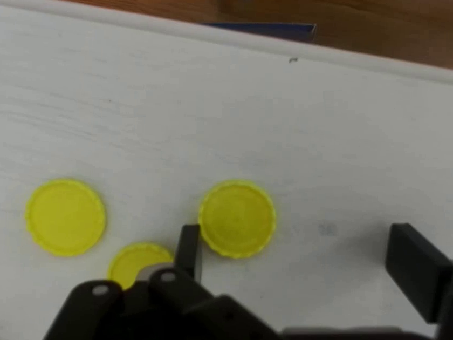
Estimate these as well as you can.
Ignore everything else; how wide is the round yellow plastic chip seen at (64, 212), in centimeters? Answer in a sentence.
It's about 3.2 centimeters across.
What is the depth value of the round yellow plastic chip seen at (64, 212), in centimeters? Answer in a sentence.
That's 16.2 centimeters.
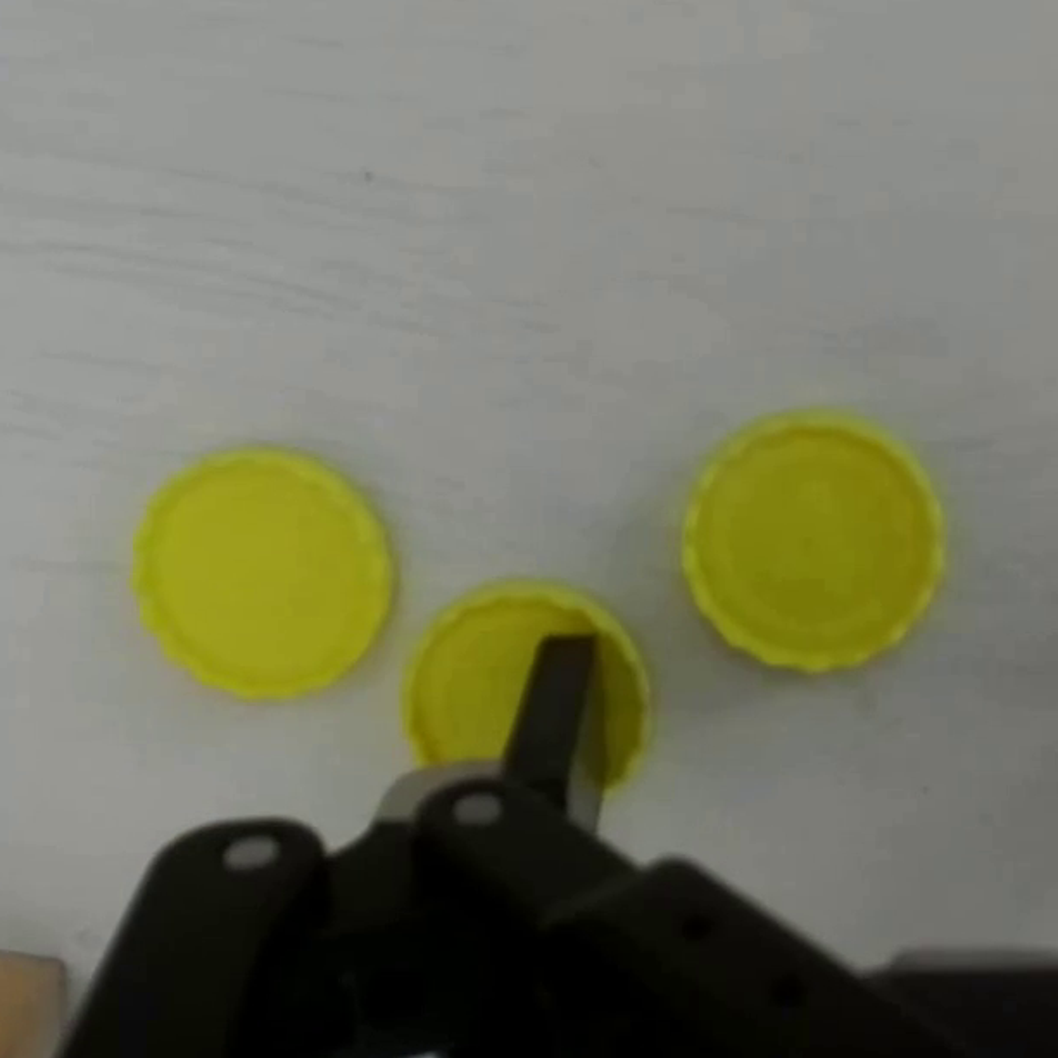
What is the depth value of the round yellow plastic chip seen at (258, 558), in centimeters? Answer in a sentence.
That's 15.8 centimeters.
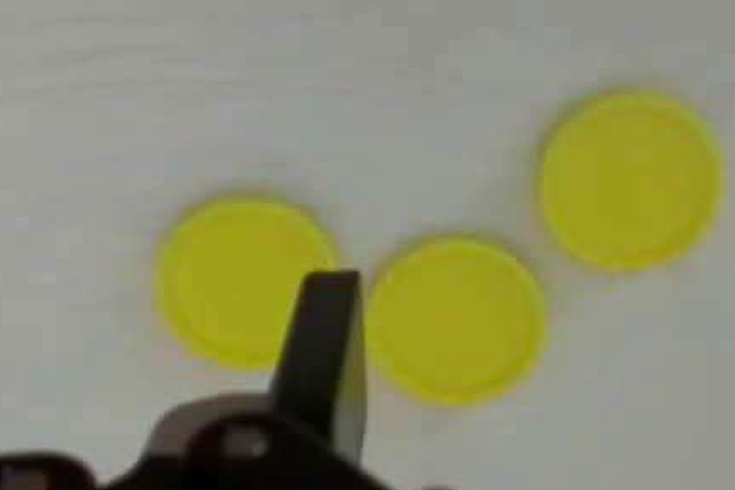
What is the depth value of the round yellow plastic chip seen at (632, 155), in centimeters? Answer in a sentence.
That's 21.5 centimeters.
